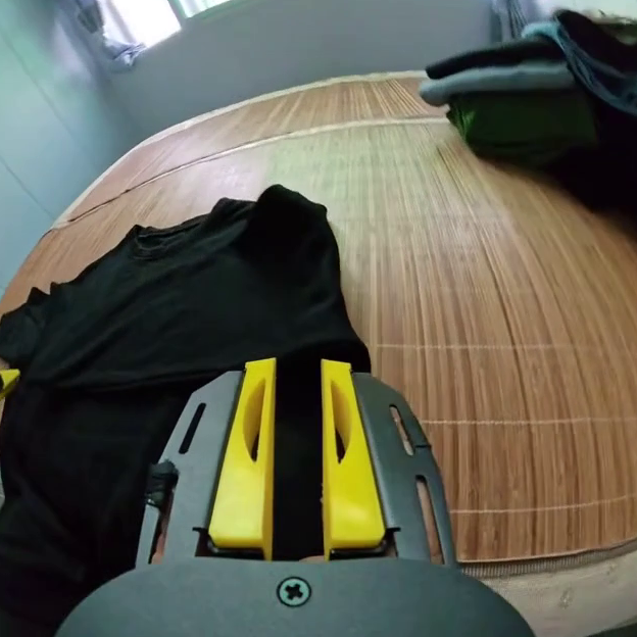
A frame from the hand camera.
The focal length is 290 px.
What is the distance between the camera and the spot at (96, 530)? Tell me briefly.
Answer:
It's 29.2 cm away.
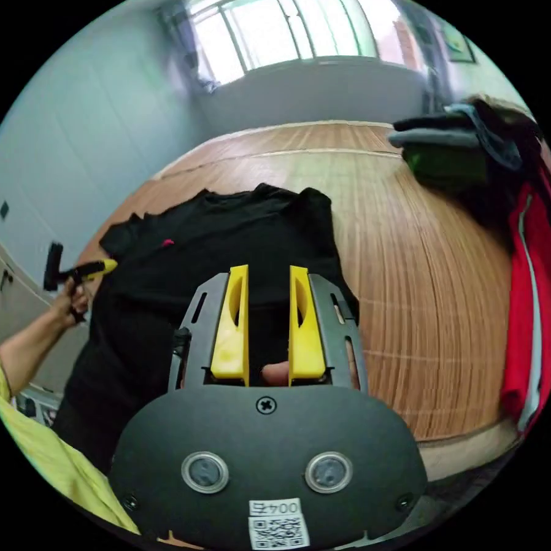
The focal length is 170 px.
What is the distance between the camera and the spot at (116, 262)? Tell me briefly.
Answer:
It's 61.6 cm away.
